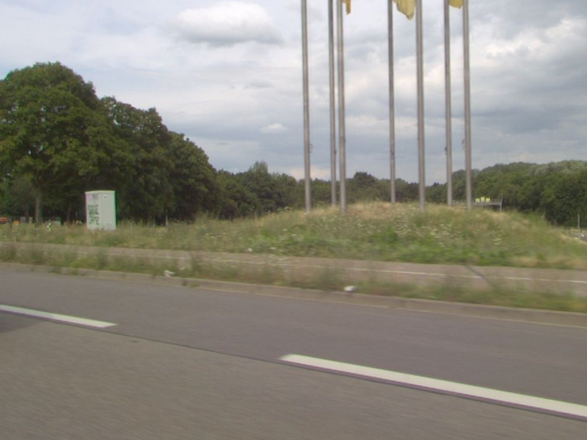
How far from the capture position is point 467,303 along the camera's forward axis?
8589 mm

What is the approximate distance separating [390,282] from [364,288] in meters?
0.51

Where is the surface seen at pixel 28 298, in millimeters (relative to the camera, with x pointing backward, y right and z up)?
(-10592, -4540, -1294)

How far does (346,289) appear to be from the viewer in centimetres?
987

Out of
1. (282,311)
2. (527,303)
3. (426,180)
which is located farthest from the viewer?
(426,180)

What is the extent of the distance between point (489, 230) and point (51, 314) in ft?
56.5

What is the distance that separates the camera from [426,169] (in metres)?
24.5

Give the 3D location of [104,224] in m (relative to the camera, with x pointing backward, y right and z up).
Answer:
(-26.23, -8.13, -0.17)

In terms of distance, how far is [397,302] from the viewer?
9.14 meters

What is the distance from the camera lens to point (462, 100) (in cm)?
2709

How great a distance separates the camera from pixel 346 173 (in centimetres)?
2550

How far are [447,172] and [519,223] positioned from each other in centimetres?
690

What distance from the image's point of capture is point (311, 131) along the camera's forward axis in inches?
1133

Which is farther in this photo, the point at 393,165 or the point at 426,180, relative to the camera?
the point at 393,165

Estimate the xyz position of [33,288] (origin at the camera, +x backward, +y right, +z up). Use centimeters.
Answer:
(-1191, -501, -127)

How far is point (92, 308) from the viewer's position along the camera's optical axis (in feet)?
30.7

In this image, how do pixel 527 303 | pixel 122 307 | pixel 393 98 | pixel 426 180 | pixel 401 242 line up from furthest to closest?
pixel 393 98 → pixel 426 180 → pixel 401 242 → pixel 122 307 → pixel 527 303

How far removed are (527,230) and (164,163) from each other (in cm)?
3737

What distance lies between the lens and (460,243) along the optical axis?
17035 millimetres

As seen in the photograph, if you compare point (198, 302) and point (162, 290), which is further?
point (162, 290)

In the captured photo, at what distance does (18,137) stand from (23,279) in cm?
3080

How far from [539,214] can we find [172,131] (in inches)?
1958

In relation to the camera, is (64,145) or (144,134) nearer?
(64,145)
